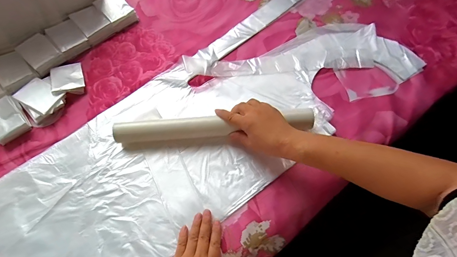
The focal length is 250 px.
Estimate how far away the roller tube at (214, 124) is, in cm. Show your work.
Edge pixels: (112, 134), (315, 119)
Actual size ≈ 36.7 cm
Size in the image = √((315 - 112)² + (134 - 119)²) = 204 px
Depth = focal length × actual size / size in the image = 250 × 36.7 / 204 = 45.0 cm
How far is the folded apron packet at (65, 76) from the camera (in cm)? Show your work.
Edge pixels: (50, 78), (84, 78)
Actual size ≈ 7.4 cm
Size in the image = 84 - 50 = 34 px
Depth = focal length × actual size / size in the image = 250 × 7.4 / 34 = 54.4 cm
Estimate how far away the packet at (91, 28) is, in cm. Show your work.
Edge pixels: (80, 10), (104, 40)
Actual size ≈ 9.0 cm
Size in the image = √((104 - 80)² + (40 - 10)²) = 38 px
Depth = focal length × actual size / size in the image = 250 × 9.0 / 38 = 59.2 cm
